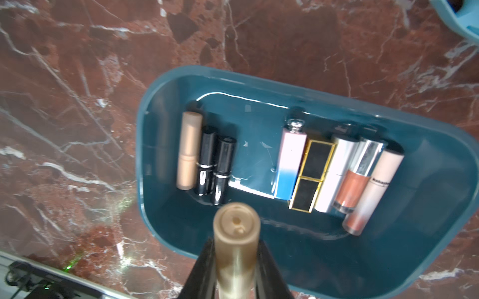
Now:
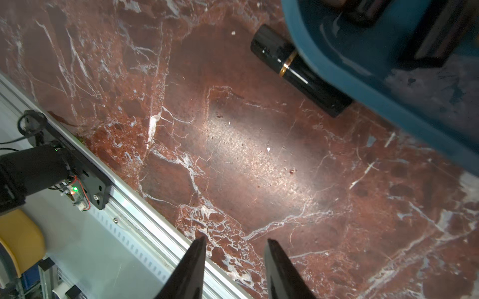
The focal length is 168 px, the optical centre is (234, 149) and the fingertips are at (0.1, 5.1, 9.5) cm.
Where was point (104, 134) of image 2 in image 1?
[85, 262]
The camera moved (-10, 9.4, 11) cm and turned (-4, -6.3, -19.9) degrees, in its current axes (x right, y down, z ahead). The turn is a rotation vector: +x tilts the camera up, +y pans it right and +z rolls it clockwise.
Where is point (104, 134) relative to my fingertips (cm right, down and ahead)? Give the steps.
In image 1: (85, 262)
Lens distortion: small, but non-square pixels can throw off triangulation
Depth by eye ≈ 24.4 cm
Right of the camera ≈ -19.0 cm
Down from the camera ≈ -2.0 cm
From the fingertips = (right, down, depth) - fingertips = (-19.0, -2.0, 24.4) - (0.1, 5.1, 9.5) = (-19.1, -7.1, 14.9) cm
Between the fingers? no
